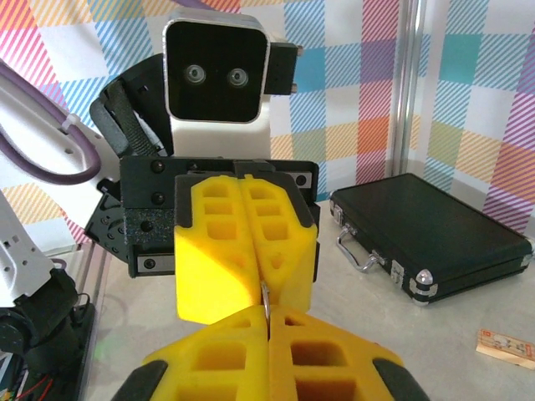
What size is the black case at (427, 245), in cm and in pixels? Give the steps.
True size ≈ 30.9 cm
Edges: (333, 192), (490, 281)
Size in the image = sqrt((490 - 333)^2 + (281 - 192)^2) = 180 px
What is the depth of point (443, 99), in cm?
70.3
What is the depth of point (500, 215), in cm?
63.0
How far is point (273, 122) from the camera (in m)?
0.736
